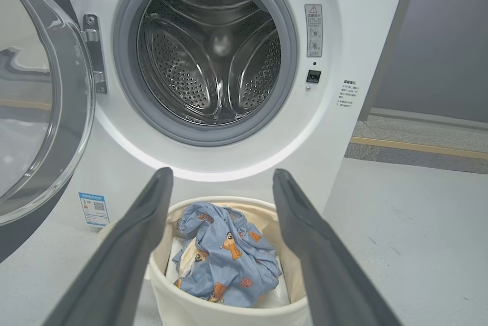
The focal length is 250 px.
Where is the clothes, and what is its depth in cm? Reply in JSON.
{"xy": [227, 256], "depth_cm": 44.1}
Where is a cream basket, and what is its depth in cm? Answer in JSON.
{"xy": [222, 323], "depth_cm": 37.7}
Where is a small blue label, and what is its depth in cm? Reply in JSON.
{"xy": [93, 208], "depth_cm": 66.9}
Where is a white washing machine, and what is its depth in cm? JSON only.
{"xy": [340, 137], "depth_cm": 49.8}
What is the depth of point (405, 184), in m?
1.092
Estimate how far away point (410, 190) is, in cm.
106.0
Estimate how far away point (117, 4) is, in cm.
42.6
